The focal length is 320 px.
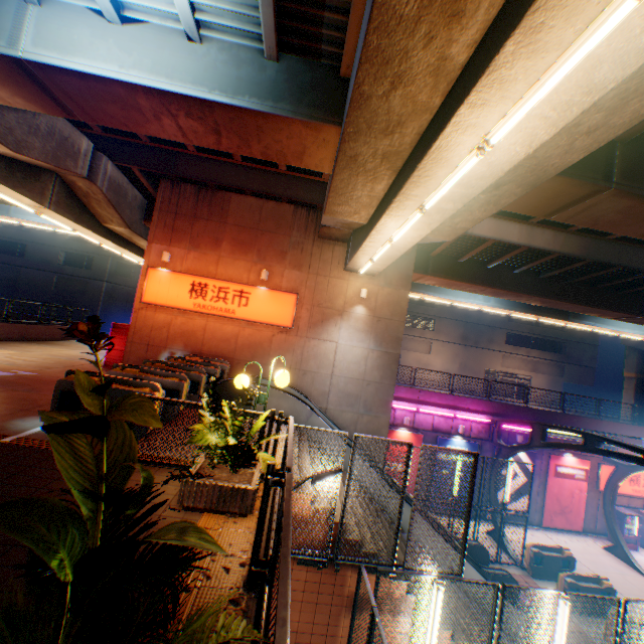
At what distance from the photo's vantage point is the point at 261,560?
11.5 ft

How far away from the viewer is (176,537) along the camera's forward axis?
5.27ft

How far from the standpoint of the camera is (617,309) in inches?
789

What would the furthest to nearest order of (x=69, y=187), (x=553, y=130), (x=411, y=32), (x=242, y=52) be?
(x=69, y=187)
(x=242, y=52)
(x=553, y=130)
(x=411, y=32)

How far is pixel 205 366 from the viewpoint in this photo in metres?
12.1

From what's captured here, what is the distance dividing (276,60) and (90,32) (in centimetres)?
413

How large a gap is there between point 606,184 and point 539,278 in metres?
13.3

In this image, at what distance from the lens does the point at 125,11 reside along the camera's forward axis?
720 centimetres

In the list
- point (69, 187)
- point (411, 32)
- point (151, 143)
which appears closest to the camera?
point (411, 32)

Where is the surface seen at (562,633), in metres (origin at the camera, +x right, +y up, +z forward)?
(4.62, -5.97, 6.18)

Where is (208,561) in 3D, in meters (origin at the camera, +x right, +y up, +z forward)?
(-1.28, -2.72, 3.65)

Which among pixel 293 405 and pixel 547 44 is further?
pixel 293 405

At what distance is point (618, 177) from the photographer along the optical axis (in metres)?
8.05

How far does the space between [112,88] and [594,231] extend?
17772 mm

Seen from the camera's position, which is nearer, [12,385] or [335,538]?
[335,538]

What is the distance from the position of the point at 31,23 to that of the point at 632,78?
11346 mm

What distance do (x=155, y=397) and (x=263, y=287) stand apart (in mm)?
9374

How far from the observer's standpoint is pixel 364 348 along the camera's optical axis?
49.4ft

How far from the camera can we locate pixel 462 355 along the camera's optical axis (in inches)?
1625

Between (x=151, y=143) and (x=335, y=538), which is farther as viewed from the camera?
(x=151, y=143)

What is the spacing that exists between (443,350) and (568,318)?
54.2 ft

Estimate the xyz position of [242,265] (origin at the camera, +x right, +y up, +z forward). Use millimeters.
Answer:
(-3670, 2608, 14773)

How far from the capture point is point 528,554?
48.9ft
